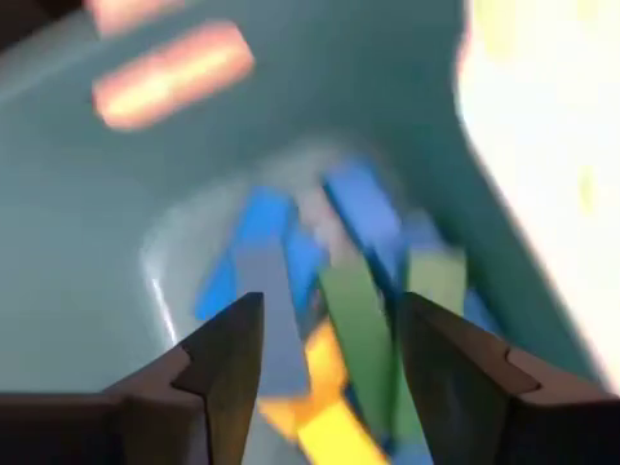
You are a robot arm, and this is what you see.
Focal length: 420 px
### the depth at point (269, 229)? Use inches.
8.2

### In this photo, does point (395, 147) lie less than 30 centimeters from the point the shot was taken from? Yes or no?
yes

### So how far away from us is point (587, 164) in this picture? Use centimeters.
22.2

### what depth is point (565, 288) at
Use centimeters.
21.3

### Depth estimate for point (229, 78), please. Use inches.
6.4

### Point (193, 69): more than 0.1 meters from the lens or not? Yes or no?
yes

